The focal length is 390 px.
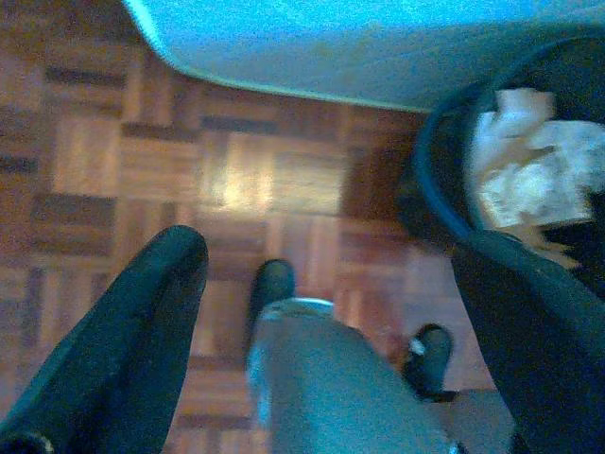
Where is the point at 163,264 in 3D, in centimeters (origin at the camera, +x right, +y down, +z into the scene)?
(-2.9, 0.8, 7.7)

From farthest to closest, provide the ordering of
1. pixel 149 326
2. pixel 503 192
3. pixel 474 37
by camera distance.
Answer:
pixel 503 192 → pixel 474 37 → pixel 149 326

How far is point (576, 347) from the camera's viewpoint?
0.201 feet

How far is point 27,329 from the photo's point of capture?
1.933ft

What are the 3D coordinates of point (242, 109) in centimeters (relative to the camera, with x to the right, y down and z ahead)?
(-10.1, -18.9, 61.4)

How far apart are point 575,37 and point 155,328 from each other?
0.499 meters

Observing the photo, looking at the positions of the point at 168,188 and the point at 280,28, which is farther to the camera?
the point at 168,188

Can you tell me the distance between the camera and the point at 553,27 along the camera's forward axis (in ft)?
1.264

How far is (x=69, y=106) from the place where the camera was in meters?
0.586

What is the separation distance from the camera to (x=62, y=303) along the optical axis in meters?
0.594

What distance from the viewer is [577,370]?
0.061 meters

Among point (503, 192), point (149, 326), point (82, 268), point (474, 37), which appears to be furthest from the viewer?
point (82, 268)

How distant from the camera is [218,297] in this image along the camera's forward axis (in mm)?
616

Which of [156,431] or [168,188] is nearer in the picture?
[156,431]

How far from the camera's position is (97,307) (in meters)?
0.065

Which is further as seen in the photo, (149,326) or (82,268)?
(82,268)

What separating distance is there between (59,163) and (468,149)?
581mm

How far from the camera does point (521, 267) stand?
0.251ft

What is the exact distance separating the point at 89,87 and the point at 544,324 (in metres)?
0.683

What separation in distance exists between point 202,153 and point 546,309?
0.595 m

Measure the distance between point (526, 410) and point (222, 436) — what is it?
2.154 feet

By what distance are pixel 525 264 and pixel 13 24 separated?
0.761 meters

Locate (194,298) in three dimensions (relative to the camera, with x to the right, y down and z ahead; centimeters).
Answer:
(-2.6, 1.7, 9.1)
